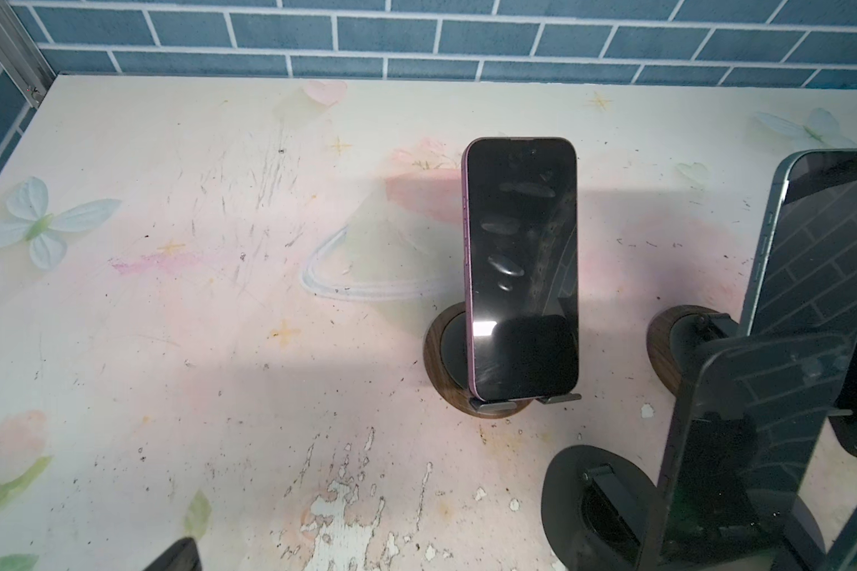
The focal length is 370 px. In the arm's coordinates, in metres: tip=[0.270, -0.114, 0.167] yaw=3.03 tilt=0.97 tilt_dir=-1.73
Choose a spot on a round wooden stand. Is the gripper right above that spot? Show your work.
Round wooden stand: pixel (432, 346)
Spot straight below the gripper: (360, 556)
Offset right in the picture: about 0.053 m
Offset up in the picture: about 0.134 m
Picture right, in the arm's axes = (cos(yaw), sin(yaw)) = (cos(3.03), sin(3.03)) = (-0.994, 0.111)
Picture up, in the arm's axes = (-sin(yaw), cos(yaw)) = (-0.111, -0.994)
Move = offset right * picture right + offset up * picture up = 0.053 * (-0.994, 0.111) + 0.134 * (-0.111, -0.994) = (-0.068, -0.127) m
Target = tip + move = (0.270, -0.114) + (-0.068, -0.127) = (0.202, -0.241) m
Distance to move = sqrt((-0.068)^2 + (-0.127)^2) = 0.144 m
Lined up (within 0.02 m)? 0.144 >= 0.02, so no
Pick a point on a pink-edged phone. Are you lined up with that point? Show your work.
Pink-edged phone: pixel (520, 266)
Spot straight below the gripper: (360, 556)
Offset right in the picture: about 0.092 m
Offset up in the picture: about 0.142 m
Picture right, in the arm's axes = (cos(yaw), sin(yaw)) = (cos(3.03), sin(3.03)) = (-0.994, 0.111)
Picture up, in the arm's axes = (-sin(yaw), cos(yaw)) = (-0.111, -0.994)
Move = offset right * picture right + offset up * picture up = 0.092 * (-0.994, 0.111) + 0.142 * (-0.111, -0.994) = (-0.107, -0.131) m
Target = tip + move = (0.270, -0.114) + (-0.107, -0.131) = (0.163, -0.245) m
Distance to move = sqrt((-0.107)^2 + (-0.131)^2) = 0.169 m
Lined up (within 0.02 m)? 0.169 >= 0.02, so no
